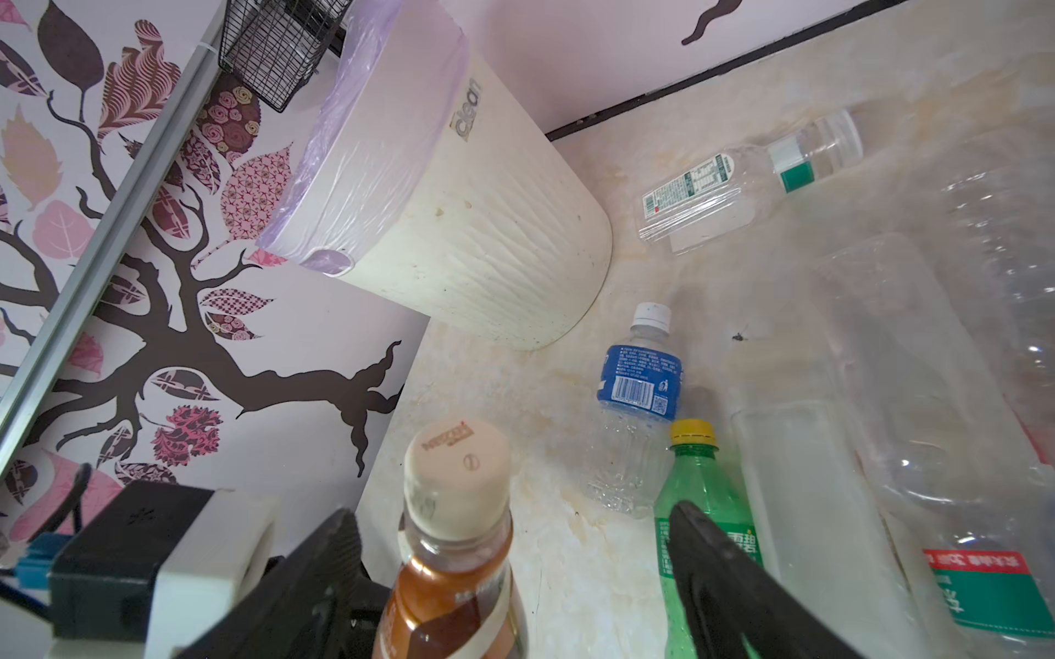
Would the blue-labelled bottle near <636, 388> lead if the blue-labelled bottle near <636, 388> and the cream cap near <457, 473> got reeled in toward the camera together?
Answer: no
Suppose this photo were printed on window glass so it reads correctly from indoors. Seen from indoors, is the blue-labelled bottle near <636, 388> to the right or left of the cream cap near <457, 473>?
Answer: right
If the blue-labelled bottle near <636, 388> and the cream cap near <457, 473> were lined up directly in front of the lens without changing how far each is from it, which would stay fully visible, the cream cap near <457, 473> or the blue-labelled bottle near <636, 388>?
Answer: the cream cap
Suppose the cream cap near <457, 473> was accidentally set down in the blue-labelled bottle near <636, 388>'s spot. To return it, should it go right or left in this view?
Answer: left
